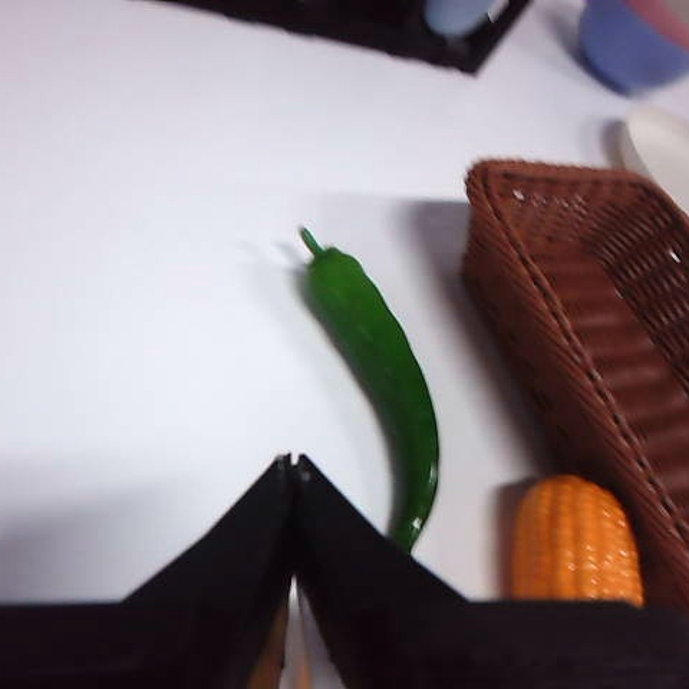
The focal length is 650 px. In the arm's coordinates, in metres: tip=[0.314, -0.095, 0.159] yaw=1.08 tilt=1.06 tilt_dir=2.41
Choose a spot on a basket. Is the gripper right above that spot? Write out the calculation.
Basket: at (612, 307)
Going straight down, the gripper lands at: (143, 637)
Offset right in the picture ≈ 0.285 m
Offset up in the picture ≈ 0.232 m
Picture right, in the arm's axes = (cos(yaw), sin(yaw)) = (cos(1.08), sin(1.08)) = (0.471, 0.882)
Picture up, in the arm's axes = (-sin(yaw), cos(yaw)) = (-0.882, 0.471)
Move = offset right × picture right + offset up × picture up = 0.285 × (0.471, 0.882) + 0.232 × (-0.882, 0.471) = (-0.070, 0.361) m
Target = tip + move = (0.314, -0.095) + (-0.070, 0.361) = (0.244, 0.266) m
Distance to move = √((-0.070)² + 0.361²) = 0.368 m
Lined up (within 0.02 m)? 0.368 ≥ 0.02, so no
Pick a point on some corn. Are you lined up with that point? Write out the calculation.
Corn: at (576, 553)
Going straight down, the gripper lands at: (143, 637)
Offset right in the picture ≈ 0.172 m
Offset up in the picture ≈ 0.040 m
Picture right, in the arm's axes = (cos(yaw), sin(yaw)) = (cos(1.08), sin(1.08)) = (0.471, 0.882)
Picture up, in the arm's axes = (-sin(yaw), cos(yaw)) = (-0.882, 0.471)
Move = offset right × picture right + offset up × picture up = 0.172 × (0.471, 0.882) + 0.040 × (-0.882, 0.471) = (0.046, 0.171) m
Target = tip + move = (0.314, -0.095) + (0.046, 0.171) = (0.360, 0.076) m
Distance to move = √(0.046² + 0.171²) = 0.177 m
Lined up (within 0.02 m)? 0.177 ≥ 0.02, so no
